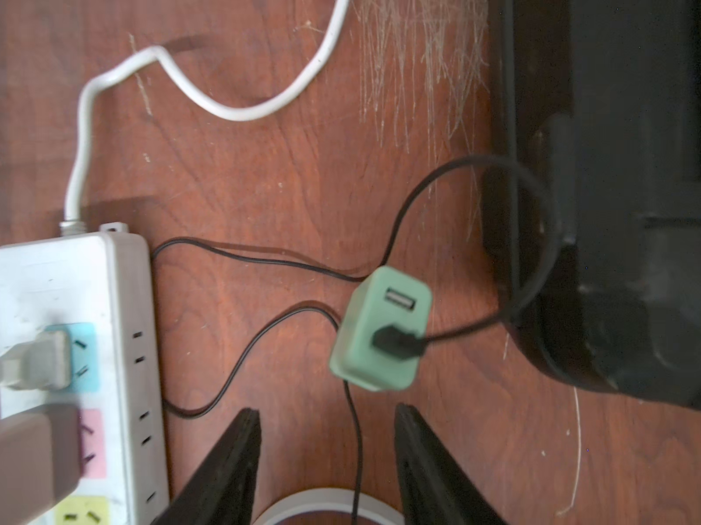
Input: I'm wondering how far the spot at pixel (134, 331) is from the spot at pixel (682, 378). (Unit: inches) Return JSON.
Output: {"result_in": 8.7}
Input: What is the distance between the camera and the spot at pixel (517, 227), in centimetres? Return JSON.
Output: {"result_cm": 11.8}
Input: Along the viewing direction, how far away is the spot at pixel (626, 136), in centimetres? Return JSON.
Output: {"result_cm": 9.8}
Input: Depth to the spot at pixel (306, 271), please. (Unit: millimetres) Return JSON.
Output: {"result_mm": 169}
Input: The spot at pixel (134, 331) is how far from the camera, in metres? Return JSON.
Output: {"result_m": 0.155}
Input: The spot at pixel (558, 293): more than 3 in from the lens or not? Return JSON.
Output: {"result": true}
